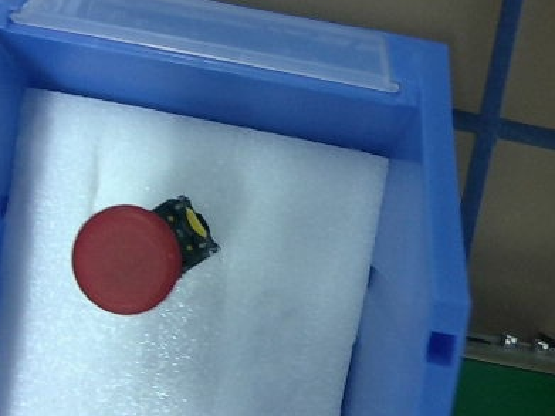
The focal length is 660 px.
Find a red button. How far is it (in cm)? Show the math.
Location: (128, 260)
Edge pixels: (127, 206), (127, 314)
Size in pixels = 314 - 206 = 108 px
Real size ~ 3.8 cm
Depth = focal length * real size / size in pixels = 660 * 3.8 / 108 = 23.2 cm
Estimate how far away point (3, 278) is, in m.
0.310
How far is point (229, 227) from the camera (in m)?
0.306
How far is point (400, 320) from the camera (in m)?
0.235
